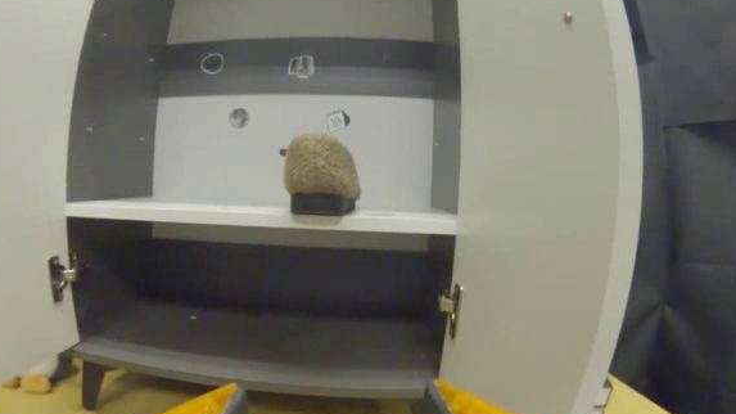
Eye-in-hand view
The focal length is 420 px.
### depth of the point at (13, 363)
Estimated at 27.1cm.

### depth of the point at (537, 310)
Estimated at 22.2cm.

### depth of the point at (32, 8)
Estimated at 27.6cm.

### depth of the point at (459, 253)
Estimated at 38.8cm.

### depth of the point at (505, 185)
Estimated at 28.9cm.

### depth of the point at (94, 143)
Estimated at 46.7cm.

